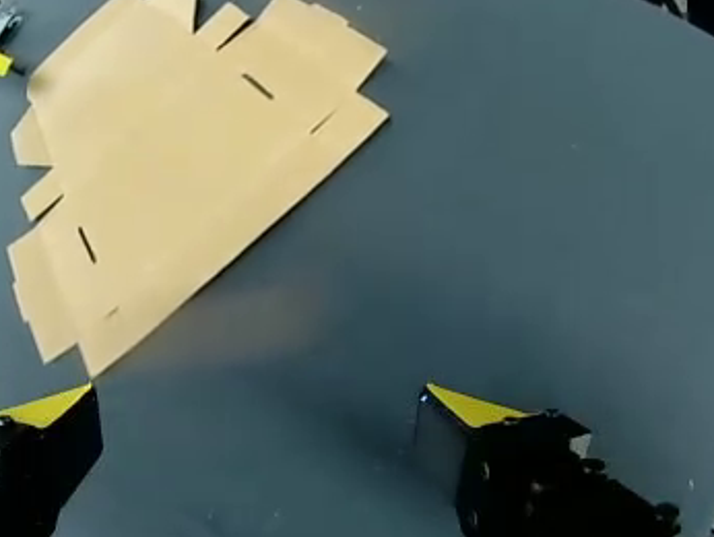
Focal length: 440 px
How much further from the camera does the surface at (325, 44) appear to be than the surface at (337, 482)?
Answer: 8 centimetres
How much further from the camera does the surface at (492, 38) appear to be than the surface at (545, 418)?
Answer: 21 centimetres
The surface at (554, 42) is how far from the camera?
Answer: 29 centimetres
How far does the camera sit from the surface at (298, 323)?
Answer: 27 centimetres
